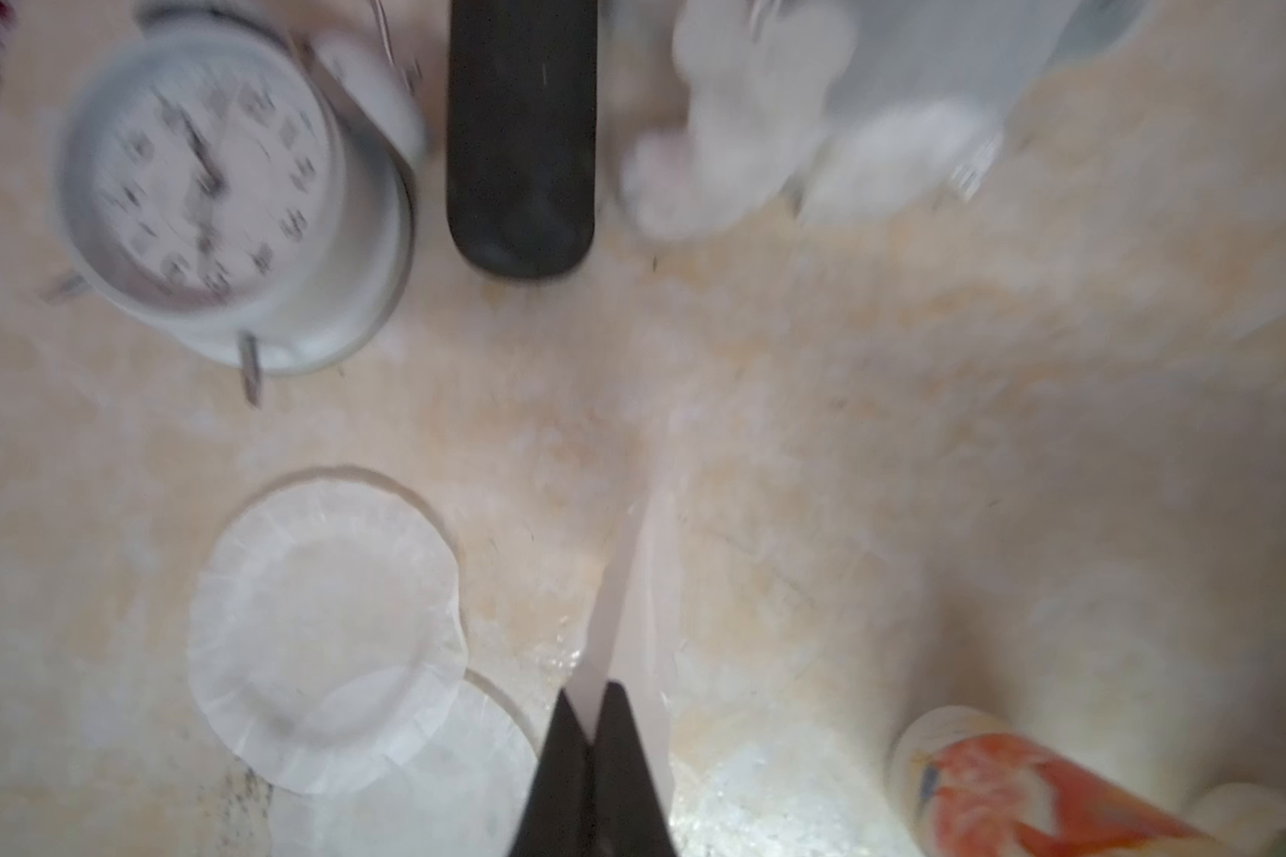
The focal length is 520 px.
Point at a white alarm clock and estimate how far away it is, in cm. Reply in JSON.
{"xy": [231, 191], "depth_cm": 19.0}
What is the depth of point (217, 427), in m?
0.23
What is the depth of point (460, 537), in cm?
22.7
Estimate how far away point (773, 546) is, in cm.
22.8
